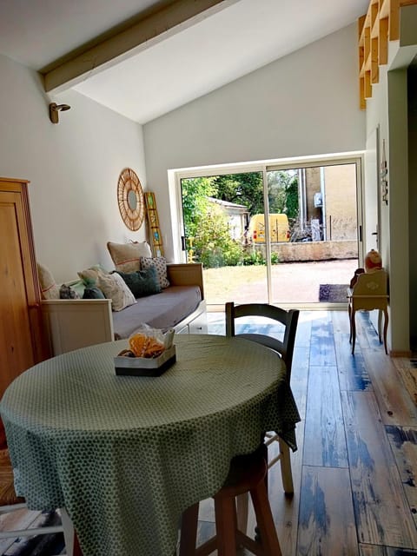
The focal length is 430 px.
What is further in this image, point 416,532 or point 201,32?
point 201,32

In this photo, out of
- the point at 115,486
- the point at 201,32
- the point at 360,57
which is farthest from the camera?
the point at 360,57

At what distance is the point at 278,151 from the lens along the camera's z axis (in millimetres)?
5156

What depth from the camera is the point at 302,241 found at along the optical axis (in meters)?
5.52

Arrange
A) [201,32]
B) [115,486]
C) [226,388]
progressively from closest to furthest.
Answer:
[115,486], [226,388], [201,32]

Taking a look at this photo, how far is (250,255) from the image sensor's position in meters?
5.73

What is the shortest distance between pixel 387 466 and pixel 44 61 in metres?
3.59

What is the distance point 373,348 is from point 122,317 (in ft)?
7.29

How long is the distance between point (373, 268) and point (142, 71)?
9.32 ft

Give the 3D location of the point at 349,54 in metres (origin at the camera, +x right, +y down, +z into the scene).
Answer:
(1.57, -2.48, 4.82)

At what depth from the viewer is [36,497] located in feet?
3.81

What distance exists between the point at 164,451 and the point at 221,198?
4908 mm

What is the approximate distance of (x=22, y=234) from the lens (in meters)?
2.63

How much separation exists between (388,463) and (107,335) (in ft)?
5.78

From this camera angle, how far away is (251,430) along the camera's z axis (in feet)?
4.00

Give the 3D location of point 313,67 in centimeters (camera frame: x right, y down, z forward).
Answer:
(119, -239, 494)

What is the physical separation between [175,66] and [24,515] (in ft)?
12.9

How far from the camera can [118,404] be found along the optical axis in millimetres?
1220

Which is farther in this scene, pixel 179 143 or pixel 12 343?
pixel 179 143

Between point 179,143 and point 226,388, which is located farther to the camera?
point 179,143

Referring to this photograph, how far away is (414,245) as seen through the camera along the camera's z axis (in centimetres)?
401

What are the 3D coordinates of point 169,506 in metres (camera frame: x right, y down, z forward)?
(-0.10, 0.58, 1.10)

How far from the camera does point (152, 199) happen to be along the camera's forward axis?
18.4 feet
